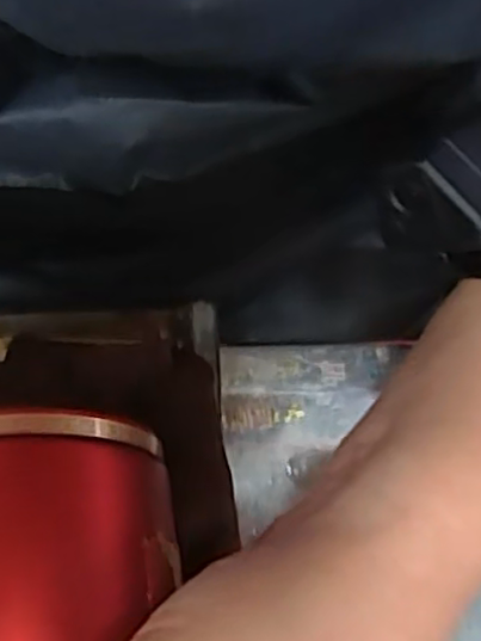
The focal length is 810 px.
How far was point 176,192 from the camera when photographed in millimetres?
337

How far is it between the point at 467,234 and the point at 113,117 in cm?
12.6

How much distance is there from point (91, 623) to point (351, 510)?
69 millimetres

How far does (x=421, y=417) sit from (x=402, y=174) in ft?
0.215

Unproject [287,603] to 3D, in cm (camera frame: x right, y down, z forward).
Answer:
(0.9, 5.9, 17.3)

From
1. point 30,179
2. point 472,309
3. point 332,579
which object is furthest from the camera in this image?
point 30,179

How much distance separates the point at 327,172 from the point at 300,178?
14mm

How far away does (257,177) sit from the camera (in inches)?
13.99

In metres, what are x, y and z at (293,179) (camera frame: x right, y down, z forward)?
(0.023, -0.063, 0.364)

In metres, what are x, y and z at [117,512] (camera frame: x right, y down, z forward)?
(-0.033, 0.051, 0.211)

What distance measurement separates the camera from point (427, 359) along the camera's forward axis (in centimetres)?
23.4

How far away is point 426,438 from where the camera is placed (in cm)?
20.2

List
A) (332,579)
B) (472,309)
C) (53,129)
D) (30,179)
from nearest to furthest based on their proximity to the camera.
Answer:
(332,579)
(472,309)
(53,129)
(30,179)

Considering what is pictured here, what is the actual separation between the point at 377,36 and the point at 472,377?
0.115 metres

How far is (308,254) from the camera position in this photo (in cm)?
38.8

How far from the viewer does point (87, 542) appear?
0.678ft

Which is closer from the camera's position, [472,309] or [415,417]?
[415,417]

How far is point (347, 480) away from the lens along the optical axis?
208mm

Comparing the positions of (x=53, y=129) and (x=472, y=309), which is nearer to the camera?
(x=472, y=309)

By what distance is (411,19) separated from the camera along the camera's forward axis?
0.254 meters

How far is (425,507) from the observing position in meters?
0.190

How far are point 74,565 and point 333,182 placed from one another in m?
0.227
